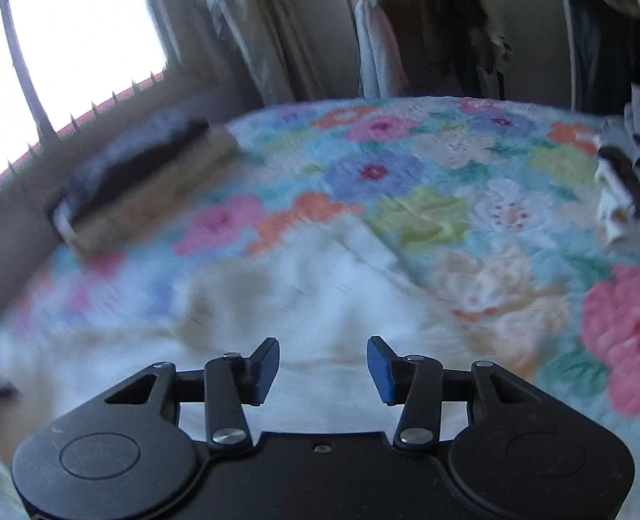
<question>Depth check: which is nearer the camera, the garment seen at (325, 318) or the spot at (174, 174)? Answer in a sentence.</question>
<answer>The closer one is the garment seen at (325, 318).</answer>
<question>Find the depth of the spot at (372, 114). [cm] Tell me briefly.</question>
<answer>Estimated at 69.2 cm.</answer>
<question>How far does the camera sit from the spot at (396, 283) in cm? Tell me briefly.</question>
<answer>Close to 26.6 cm.</answer>
